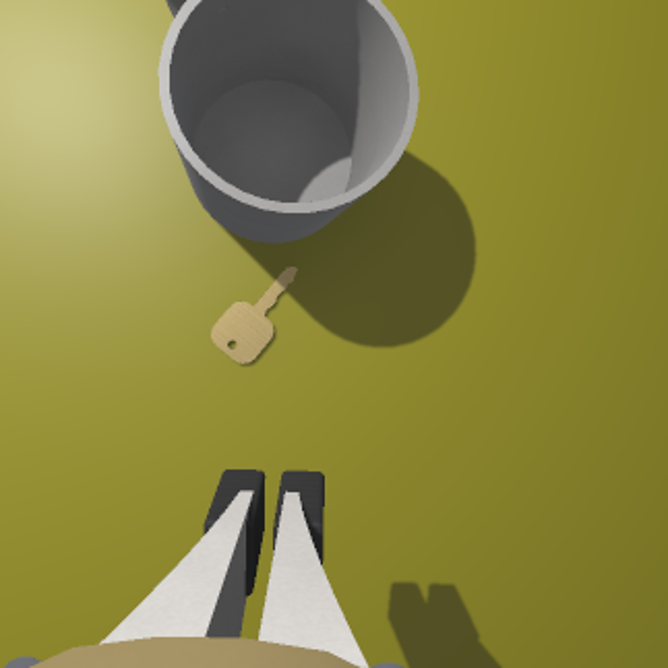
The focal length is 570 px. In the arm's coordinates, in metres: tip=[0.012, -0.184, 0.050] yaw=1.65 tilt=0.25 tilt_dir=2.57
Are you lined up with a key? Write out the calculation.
Key: pixel (249, 323)
Spot straight below the gripper: (254, 396)
Offset right in the picture ≈ -0.003 m
Offset up in the picture ≈ 0.032 m
Picture right, in the arm's axes = (cos(yaw), sin(yaw)) = (cos(1.65), sin(1.65)) = (-0.079, 0.997)
Picture up, in the arm's axes = (-sin(yaw), cos(yaw)) = (-0.997, -0.079)
Move = offset right · picture right + offset up · picture up = -0.003 · (-0.079, 0.997) + 0.032 · (-0.997, -0.079) = (-0.032, -0.006) m
Target = tip + move = (0.012, -0.184) + (-0.032, -0.006) = (-0.020, -0.190) m
Distance to move = √((-0.032)² + (-0.006)²) = 0.033 m
Lined up (within 0.02 m)? 0.033 ≥ 0.02, so no
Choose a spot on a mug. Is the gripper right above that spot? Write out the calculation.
Mug: pixel (280, 89)
Spot straight below the gripper: (254, 396)
Offset right in the picture ≈ 0.007 m
Offset up in the picture ≈ 0.141 m
Picture right, in the arm's axes = (cos(yaw), sin(yaw)) = (cos(1.65), sin(1.65)) = (-0.079, 0.997)
Picture up, in the arm's axes = (-sin(yaw), cos(yaw)) = (-0.997, -0.079)
Move = offset right · picture right + offset up · picture up = 0.007 · (-0.079, 0.997) + 0.141 · (-0.997, -0.079) = (-0.141, -0.004) m
Target = tip + move = (0.012, -0.184) + (-0.141, -0.004) = (-0.129, -0.188) m
Distance to move = √((-0.141)² + (-0.004)²) = 0.141 m
Lined up (within 0.02 m)? 0.141 ≥ 0.02, so no
